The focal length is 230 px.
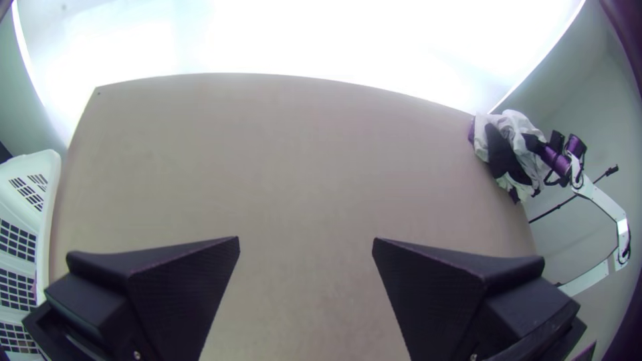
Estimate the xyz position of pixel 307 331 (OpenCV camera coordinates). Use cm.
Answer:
(0.3, 17.8, 24.0)

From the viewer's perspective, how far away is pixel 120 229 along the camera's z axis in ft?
0.734

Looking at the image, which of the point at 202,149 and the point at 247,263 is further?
the point at 202,149

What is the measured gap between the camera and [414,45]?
53.5 cm

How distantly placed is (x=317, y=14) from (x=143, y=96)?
1.370 feet

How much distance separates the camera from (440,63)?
601 mm

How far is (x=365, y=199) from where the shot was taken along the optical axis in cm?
35.0

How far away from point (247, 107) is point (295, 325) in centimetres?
33.7

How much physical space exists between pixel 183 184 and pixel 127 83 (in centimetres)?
28.3

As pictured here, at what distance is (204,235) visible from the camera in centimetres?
25.9

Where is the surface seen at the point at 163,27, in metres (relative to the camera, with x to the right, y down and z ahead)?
(-0.317, -0.352, 0.353)

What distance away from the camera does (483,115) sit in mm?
549

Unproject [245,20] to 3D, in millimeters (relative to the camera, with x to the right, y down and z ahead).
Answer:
(-133, -368, 409)

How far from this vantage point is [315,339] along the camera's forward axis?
0.777 ft

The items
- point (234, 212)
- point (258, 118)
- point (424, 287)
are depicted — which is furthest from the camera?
point (258, 118)

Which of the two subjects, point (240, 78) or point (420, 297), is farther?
point (240, 78)

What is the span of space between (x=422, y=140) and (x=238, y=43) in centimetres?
48.7

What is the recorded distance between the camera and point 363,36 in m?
0.503

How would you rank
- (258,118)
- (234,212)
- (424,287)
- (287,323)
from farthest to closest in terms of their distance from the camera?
(258,118) → (234,212) → (287,323) → (424,287)

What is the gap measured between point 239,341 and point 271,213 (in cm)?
17.0

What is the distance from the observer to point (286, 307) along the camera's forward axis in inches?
9.75

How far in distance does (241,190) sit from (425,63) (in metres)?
0.689

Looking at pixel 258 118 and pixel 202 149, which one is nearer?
pixel 202 149
